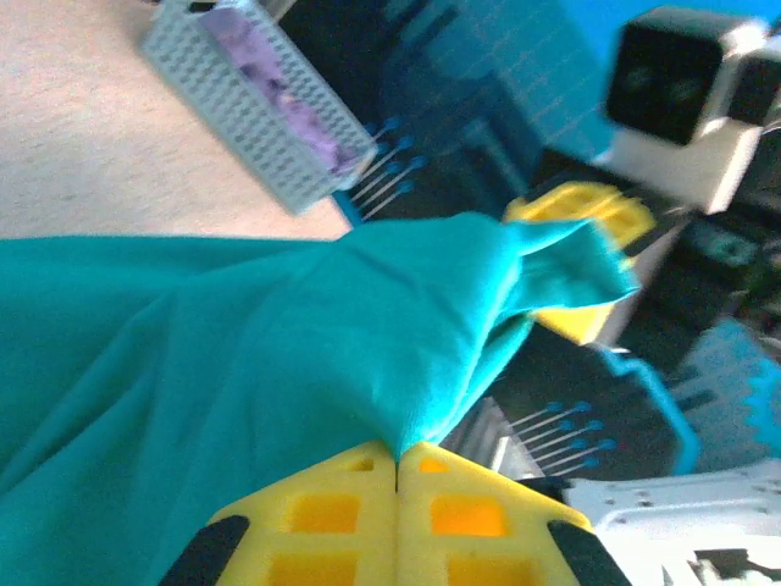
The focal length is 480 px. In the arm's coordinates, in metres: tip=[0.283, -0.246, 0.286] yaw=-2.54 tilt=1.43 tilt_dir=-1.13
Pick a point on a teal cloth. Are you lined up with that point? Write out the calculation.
Teal cloth: pixel (286, 341)
Spot straight below the gripper: (396, 466)
Error right in the image ≈ -0.019 m
Error up in the image ≈ 0.034 m
Image right, in the arm's axes = (cos(yaw), sin(yaw)) = (cos(-2.54), sin(-2.54)) = (-0.824, -0.566)
Image up, in the arm's axes = (-sin(yaw), cos(yaw)) = (0.566, -0.824)
Move = error right × image right + error up × image up = -0.019 × (-0.824, -0.566) + 0.034 × (0.566, -0.824) = (0.035, -0.017) m
New position = tip + move = (0.283, -0.246) + (0.035, -0.017) = (0.318, -0.263) m
Length of the move = √(0.035² + (-0.017)²) = 0.039 m
Lined up (within 0.02 m)? 0.039 ≥ 0.02, so no
